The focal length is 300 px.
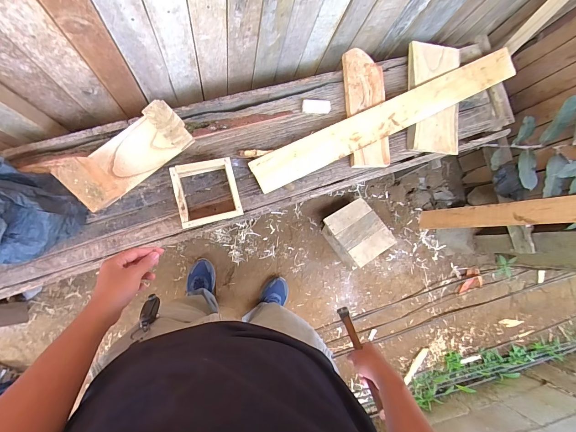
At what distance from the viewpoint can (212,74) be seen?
893 millimetres

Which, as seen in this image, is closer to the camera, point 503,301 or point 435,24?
point 435,24

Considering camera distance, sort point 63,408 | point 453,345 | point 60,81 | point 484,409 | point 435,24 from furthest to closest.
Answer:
point 453,345 > point 484,409 > point 435,24 > point 60,81 > point 63,408

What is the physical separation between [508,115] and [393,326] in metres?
1.02

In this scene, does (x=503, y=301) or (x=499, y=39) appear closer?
(x=499, y=39)

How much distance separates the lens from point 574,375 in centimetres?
134.9

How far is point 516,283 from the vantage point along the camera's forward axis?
64.03 inches

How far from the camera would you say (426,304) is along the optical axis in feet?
5.06

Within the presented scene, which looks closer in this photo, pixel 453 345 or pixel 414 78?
pixel 414 78

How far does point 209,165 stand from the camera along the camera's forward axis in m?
0.75

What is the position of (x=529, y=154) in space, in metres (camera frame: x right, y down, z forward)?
(0.881, -0.224, 1.089)

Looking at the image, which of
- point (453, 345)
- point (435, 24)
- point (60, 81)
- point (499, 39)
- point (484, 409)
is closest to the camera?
point (60, 81)

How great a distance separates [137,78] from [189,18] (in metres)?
0.24

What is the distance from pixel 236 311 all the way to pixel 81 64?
100.6cm

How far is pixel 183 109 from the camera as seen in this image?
0.80 m

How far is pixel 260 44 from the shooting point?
0.83 metres

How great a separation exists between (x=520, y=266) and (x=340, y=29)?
1.41 m

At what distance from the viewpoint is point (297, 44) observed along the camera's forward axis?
2.868ft

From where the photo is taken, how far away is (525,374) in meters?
1.46

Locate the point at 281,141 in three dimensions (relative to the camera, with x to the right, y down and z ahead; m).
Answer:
(-0.019, -0.213, 0.859)

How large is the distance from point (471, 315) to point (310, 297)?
3.031 feet

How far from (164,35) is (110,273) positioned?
0.55 metres

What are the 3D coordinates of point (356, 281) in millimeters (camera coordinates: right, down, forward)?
(321, 308, 1396)
